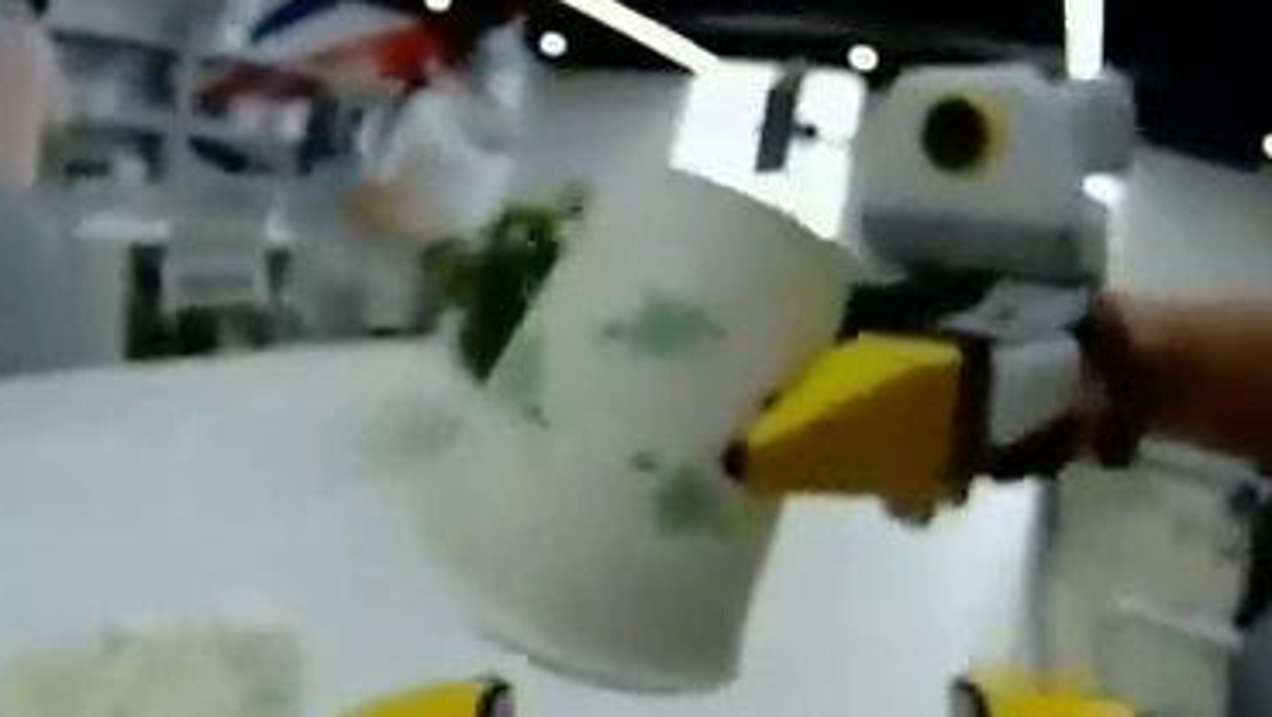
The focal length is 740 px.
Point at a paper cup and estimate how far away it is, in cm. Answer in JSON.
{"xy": [580, 498], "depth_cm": 11.6}
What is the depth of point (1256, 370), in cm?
25.1
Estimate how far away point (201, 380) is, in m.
0.87
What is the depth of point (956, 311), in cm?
20.5
